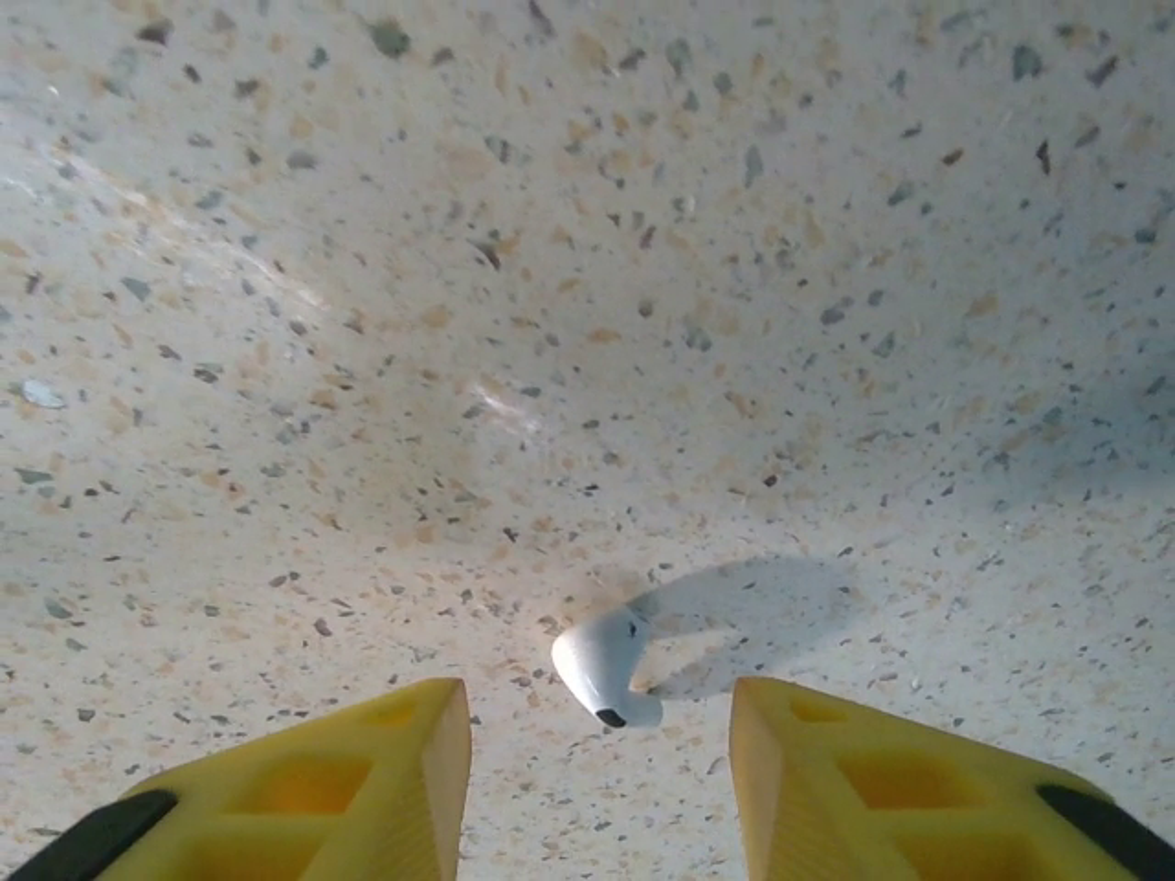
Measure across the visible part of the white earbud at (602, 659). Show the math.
Actual size ≈ 1.7 cm
Edges: (596, 619), (614, 726)
Apparent size = √((614 − 596)² + (726 − 619)²) = 109 px
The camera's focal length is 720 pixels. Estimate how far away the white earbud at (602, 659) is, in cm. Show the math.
Depth = focal length × actual size / apparent size = 720 × 1.7 / 109 = 11.2 cm
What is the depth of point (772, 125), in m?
0.082
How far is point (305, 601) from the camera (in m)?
0.114
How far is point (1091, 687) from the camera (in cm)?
15.0
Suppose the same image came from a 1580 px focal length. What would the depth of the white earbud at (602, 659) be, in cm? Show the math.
Depth = focal length × actual size / apparent size = 1580 × 1.7 / 109 = 24.6 cm
